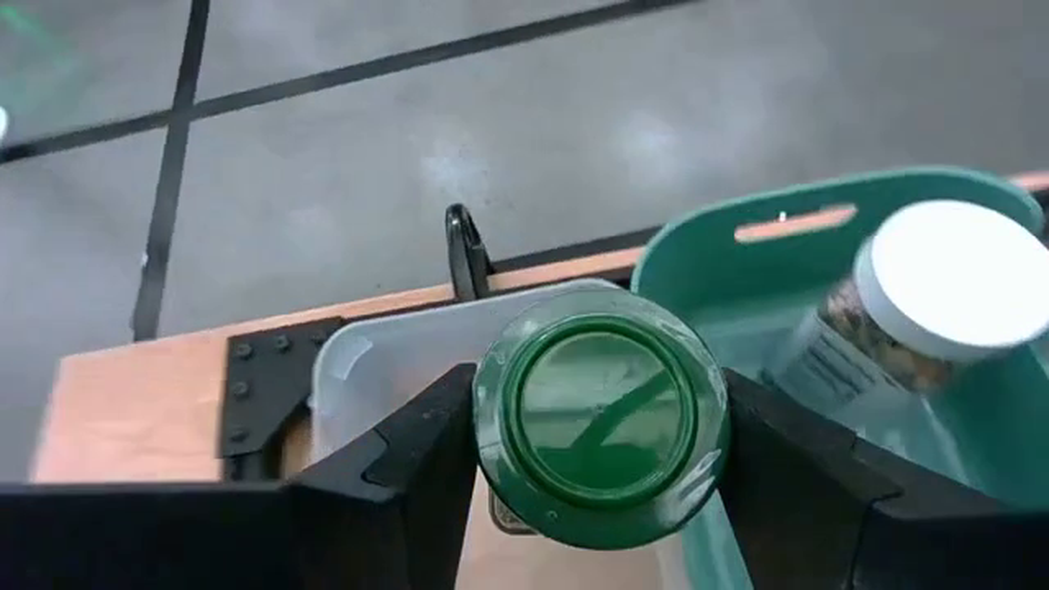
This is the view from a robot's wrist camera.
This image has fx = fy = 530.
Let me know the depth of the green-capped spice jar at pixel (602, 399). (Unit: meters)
0.087 meters
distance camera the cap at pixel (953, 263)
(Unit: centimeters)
14.7 centimeters
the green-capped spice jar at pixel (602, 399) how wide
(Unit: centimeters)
4.1 centimeters
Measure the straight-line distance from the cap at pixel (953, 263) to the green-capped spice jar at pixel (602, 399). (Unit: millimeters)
126 millimeters
